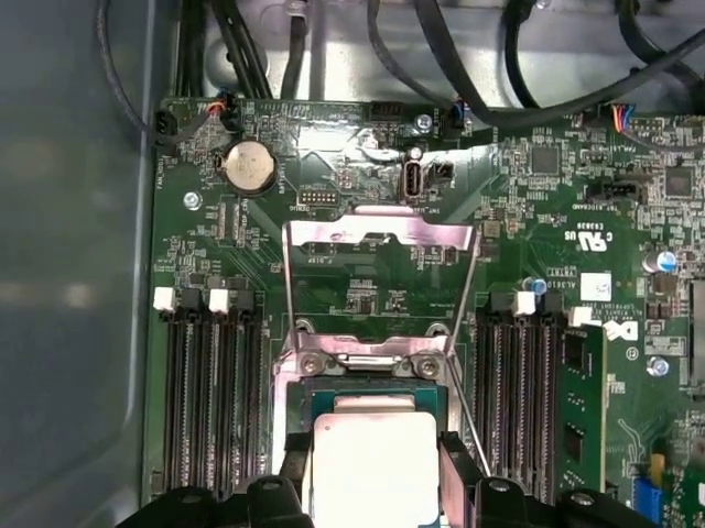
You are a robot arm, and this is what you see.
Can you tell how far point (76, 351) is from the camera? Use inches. The depth is 5.3 inches.
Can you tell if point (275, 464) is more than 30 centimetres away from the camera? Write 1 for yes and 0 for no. 0
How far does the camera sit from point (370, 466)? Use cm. Somewhere near 14.8 centimetres.
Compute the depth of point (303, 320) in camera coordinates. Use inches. Around 7.0 inches.
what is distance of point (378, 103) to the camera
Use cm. Close to 17.9 centimetres.
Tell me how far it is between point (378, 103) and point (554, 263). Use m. Best guess: 0.099 metres.
